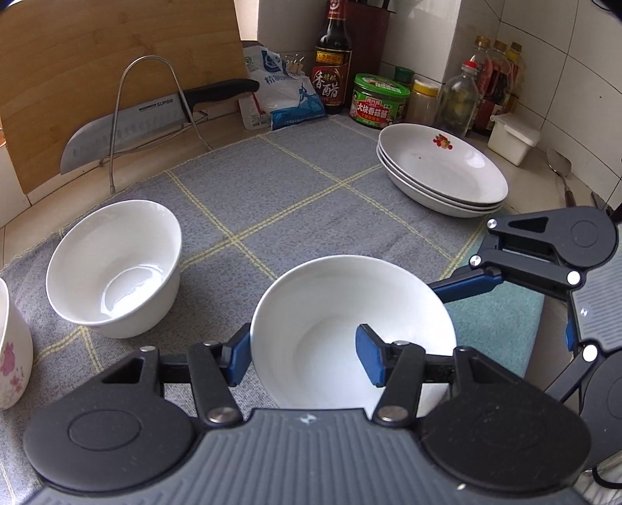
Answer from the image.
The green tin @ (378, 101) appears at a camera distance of 424mm.
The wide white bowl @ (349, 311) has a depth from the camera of 178mm.
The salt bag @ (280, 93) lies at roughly 397mm from the camera.
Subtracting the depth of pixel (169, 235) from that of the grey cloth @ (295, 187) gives 125mm.
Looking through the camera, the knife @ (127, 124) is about 265mm away.
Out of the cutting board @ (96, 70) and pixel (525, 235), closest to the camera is pixel (525, 235).
